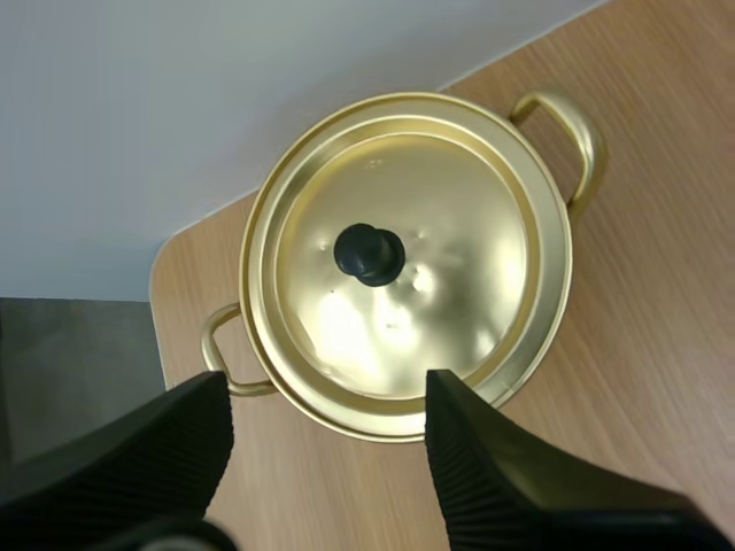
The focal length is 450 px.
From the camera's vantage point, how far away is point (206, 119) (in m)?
0.253

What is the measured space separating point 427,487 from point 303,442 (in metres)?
0.092

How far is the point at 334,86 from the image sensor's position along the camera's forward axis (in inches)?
10.31

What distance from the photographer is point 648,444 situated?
0.751ft

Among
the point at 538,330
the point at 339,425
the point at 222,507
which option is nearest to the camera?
the point at 538,330

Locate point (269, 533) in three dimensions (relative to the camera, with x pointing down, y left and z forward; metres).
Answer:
(0.185, 0.076, 0.316)

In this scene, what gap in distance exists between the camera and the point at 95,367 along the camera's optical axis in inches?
55.73

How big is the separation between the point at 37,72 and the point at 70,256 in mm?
205

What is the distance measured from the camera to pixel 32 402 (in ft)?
5.011

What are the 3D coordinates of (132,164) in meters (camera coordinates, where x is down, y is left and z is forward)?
(-0.067, 0.149, 0.271)

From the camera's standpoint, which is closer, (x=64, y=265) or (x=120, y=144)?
(x=120, y=144)

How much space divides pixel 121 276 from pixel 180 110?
9.65 inches

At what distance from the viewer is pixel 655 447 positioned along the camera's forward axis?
228 mm

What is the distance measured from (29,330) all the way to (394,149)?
1853 millimetres

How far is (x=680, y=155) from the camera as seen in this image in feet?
0.775

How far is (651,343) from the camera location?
0.764ft
